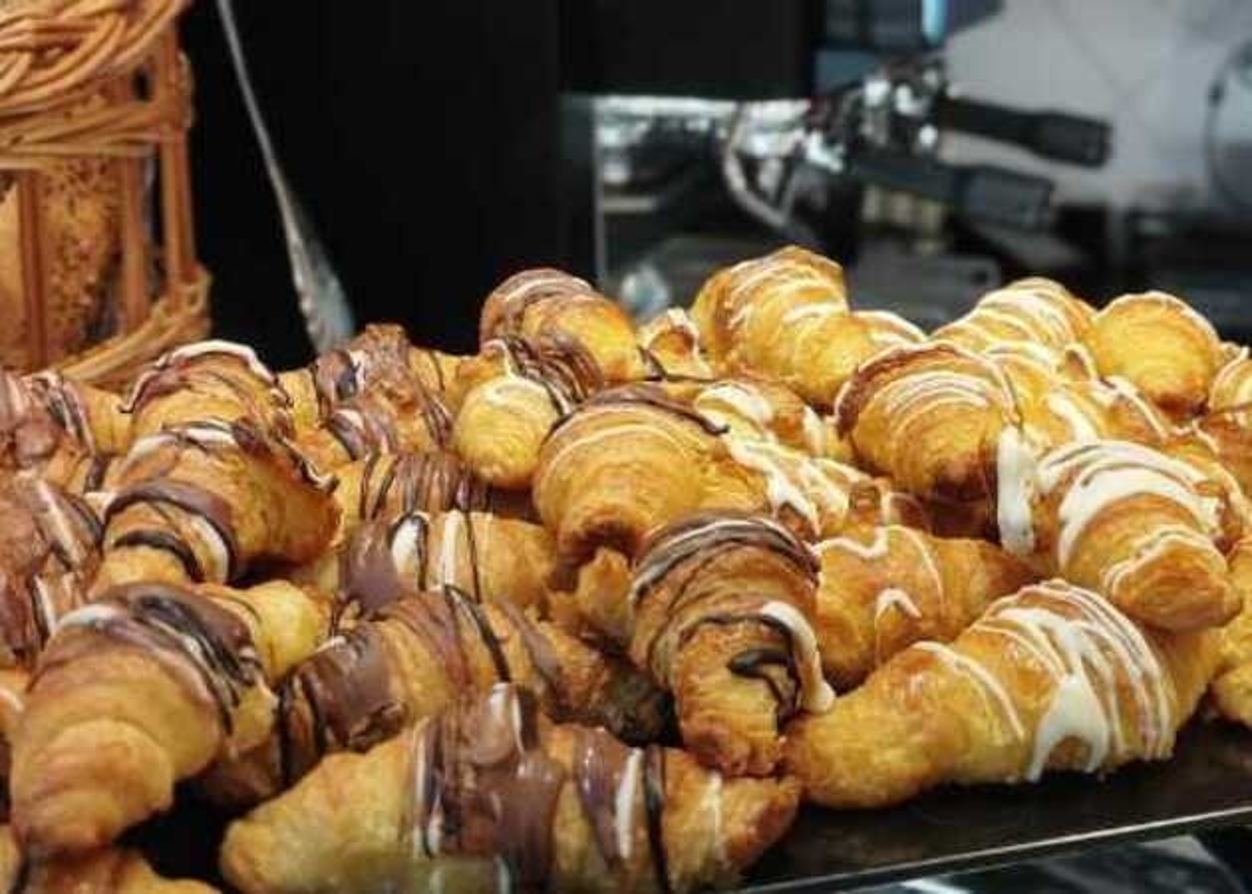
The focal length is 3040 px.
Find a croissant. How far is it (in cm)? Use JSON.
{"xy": [430, 682], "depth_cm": 87.0}
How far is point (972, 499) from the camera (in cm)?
98.4
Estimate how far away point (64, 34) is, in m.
1.143
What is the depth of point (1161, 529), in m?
0.906
